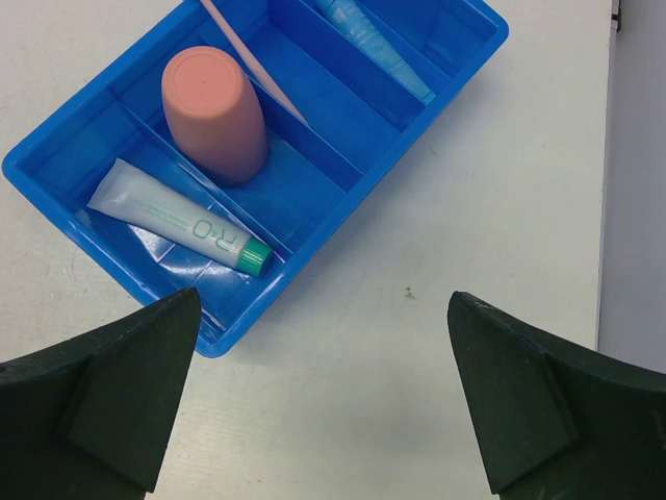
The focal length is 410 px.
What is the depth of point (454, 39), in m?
0.366
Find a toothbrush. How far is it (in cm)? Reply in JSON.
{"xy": [251, 61], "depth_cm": 32.3}
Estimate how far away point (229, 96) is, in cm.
26.6
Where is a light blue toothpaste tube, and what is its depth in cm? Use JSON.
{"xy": [346, 15], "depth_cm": 37.4}
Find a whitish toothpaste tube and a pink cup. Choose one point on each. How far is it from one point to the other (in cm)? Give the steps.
Whitish toothpaste tube: at (130, 197), depth ≈ 33.6 cm
Pink cup: at (209, 98), depth ≈ 26.5 cm
Gap across the image ≈ 10.3 cm
Depth gap = 33.6 − 26.5 = 7.1 cm
Straight-line distance = √(gap across the image² + depth gap²) = √(10.3² + 7.1²) = 12.5 cm
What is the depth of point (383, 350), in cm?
35.7
